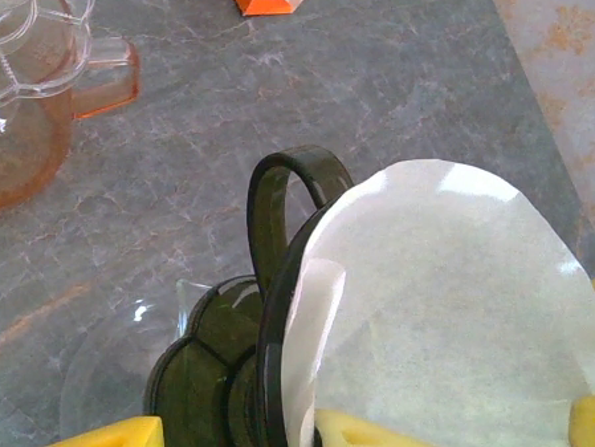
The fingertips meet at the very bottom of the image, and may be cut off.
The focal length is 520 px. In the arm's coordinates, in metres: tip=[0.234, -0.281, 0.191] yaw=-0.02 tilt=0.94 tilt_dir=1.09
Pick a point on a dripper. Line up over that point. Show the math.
Dripper: pixel (212, 405)
Going straight down, the gripper lands at: (231, 439)
Error right in the picture ≈ 0.031 m, ignoring height (the point only appears left of the landing spot because of the viewpoint)
Error up in the picture ≈ 0.011 m
Picture right, in the arm's axes = (cos(yaw), sin(yaw)) = (cos(-0.02), sin(-0.02)) = (1.000, -0.020)
Picture up, in the arm's axes = (-sin(yaw), cos(yaw)) = (0.020, 1.000)
Move = error right × picture right + error up × picture up = 0.031 × (1.000, -0.020) + 0.011 × (0.020, 1.000) = (0.031, 0.010) m
Goal = tip + move = (0.234, -0.281) + (0.031, 0.010) = (0.265, -0.271) m
Distance to move = √(0.031² + 0.010²) = 0.033 m
Lined up already (within 0.02 m)? 0.033 ≥ 0.02, so no
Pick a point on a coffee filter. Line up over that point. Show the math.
Coffee filter: pixel (457, 312)
Going straight down, the gripper lands at: (231, 439)
Error right in the picture ≈ 0.070 m
Error up in the picture ≈ 0.031 m
Picture right, in the arm's axes = (cos(yaw), sin(yaw)) = (cos(-0.02), sin(-0.02)) = (1.000, -0.020)
Picture up, in the arm's axes = (-sin(yaw), cos(yaw)) = (0.020, 1.000)
Move = error right × picture right + error up × picture up = 0.070 × (1.000, -0.020) + 0.031 × (0.020, 1.000) = (0.071, 0.030) m
Goal = tip + move = (0.234, -0.281) + (0.071, 0.030) = (0.305, -0.251) m
Distance to move = √(0.071² + 0.030²) = 0.077 m
Lined up already (within 0.02 m)? 0.077 ≥ 0.02, so no
